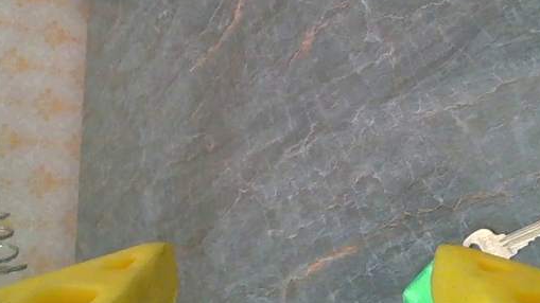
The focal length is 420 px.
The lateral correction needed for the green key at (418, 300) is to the right.
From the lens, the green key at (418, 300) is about 0.247 meters away.
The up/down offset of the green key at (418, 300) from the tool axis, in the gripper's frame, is 0.140 meters down.
